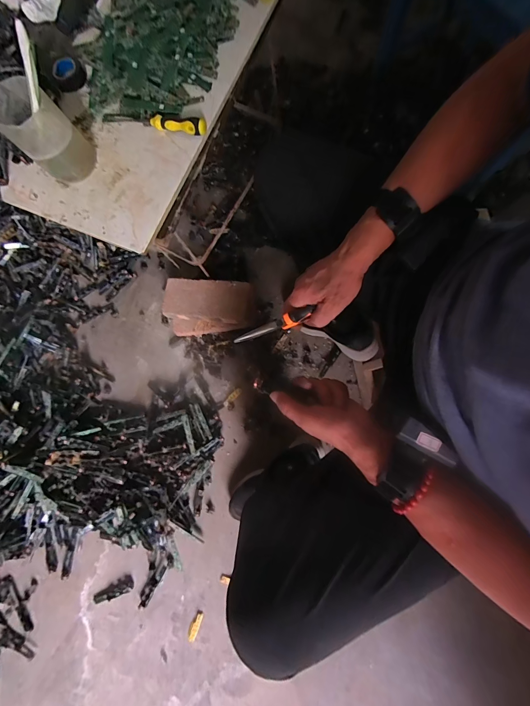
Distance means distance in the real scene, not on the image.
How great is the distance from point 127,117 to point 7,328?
2.240 feet

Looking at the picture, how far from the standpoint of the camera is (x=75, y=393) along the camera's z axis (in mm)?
843

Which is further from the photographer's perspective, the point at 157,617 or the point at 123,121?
the point at 157,617

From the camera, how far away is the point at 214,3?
448mm

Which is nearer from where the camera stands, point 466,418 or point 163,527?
point 466,418

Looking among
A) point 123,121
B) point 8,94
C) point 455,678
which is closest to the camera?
point 8,94

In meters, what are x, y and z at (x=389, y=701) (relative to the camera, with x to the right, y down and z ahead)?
(0.258, 0.707, 0.671)

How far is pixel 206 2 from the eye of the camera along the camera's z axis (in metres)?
0.445

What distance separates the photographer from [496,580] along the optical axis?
28.6 centimetres

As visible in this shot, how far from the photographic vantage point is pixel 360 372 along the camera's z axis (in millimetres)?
767

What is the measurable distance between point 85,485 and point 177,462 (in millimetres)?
233

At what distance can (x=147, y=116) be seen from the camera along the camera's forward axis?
0.456 meters

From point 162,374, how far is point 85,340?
24.6cm

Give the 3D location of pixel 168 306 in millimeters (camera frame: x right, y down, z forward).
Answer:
(-240, -122, 802)

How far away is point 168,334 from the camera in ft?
2.873

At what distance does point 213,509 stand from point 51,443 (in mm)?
418

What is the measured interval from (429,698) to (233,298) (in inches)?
37.53

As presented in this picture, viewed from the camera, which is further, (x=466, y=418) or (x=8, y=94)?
(x=8, y=94)

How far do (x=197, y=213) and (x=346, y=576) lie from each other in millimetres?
905

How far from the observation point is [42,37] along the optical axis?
0.518 meters

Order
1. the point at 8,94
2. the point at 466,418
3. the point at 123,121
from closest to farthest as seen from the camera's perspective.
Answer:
the point at 466,418
the point at 8,94
the point at 123,121

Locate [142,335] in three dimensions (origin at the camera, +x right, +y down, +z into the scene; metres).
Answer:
(-0.328, -0.051, 0.871)

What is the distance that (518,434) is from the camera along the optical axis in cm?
25.5
